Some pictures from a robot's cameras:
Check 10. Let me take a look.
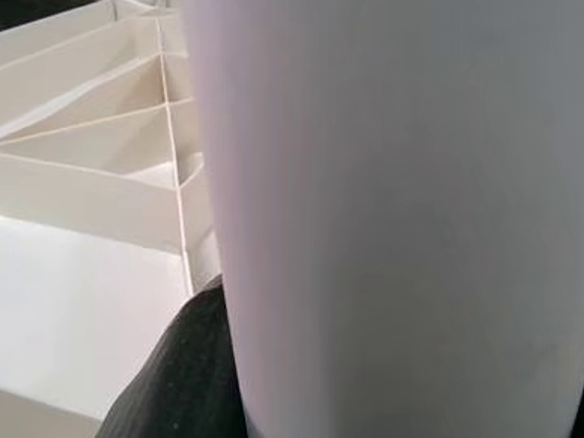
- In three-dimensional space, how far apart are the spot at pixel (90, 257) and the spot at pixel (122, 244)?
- 1.5 centimetres
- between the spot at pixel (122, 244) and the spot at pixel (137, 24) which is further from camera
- the spot at pixel (137, 24)
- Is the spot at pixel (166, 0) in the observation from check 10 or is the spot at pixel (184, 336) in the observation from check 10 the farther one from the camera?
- the spot at pixel (166, 0) in the observation from check 10
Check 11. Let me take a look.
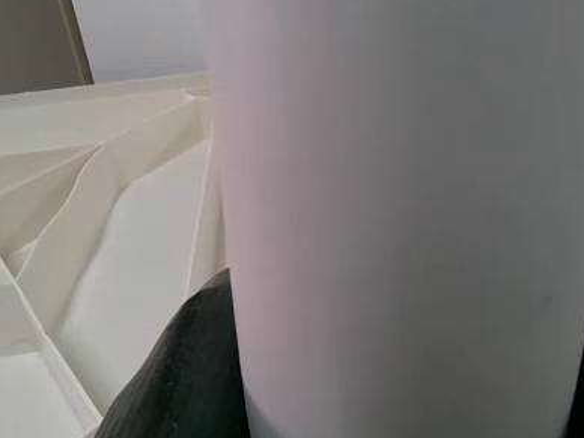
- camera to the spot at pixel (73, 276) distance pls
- 32.8 centimetres
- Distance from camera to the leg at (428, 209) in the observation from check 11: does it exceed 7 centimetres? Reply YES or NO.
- NO
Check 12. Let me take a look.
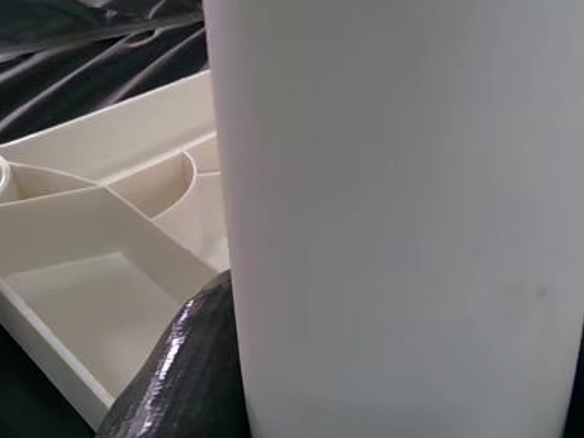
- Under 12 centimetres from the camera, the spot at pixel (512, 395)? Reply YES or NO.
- YES
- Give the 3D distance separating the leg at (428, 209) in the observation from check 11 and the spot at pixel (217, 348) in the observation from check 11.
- 2.9 centimetres
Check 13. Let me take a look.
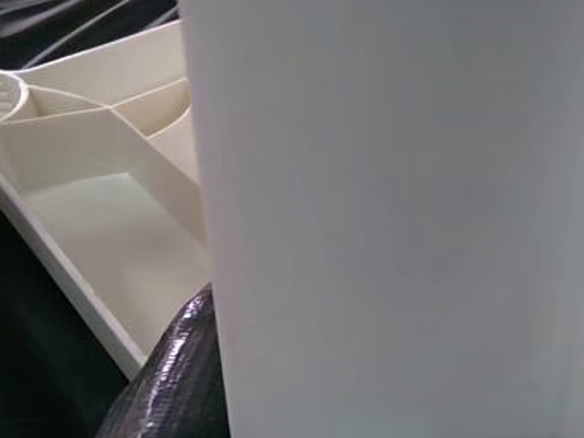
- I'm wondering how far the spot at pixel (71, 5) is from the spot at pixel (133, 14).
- 4.9 centimetres
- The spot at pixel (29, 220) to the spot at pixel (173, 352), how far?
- 14.7 centimetres
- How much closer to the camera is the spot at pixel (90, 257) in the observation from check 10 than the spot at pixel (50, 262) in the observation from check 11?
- 6.1 centimetres
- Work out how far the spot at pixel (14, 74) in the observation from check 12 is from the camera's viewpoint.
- 40.4 centimetres
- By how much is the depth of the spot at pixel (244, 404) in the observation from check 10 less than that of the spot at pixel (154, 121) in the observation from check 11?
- 35.5 centimetres
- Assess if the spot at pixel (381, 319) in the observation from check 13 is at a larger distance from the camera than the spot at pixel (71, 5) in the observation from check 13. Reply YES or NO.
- NO
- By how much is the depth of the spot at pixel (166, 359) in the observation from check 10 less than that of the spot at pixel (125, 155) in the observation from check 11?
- 34.4 centimetres
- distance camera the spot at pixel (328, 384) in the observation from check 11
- 5.5 centimetres
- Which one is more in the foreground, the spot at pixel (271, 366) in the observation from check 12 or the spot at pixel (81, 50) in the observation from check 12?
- the spot at pixel (271, 366) in the observation from check 12
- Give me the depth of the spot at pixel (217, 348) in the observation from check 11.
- 6.7 centimetres
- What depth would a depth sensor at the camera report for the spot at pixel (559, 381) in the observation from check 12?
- 6.0 centimetres
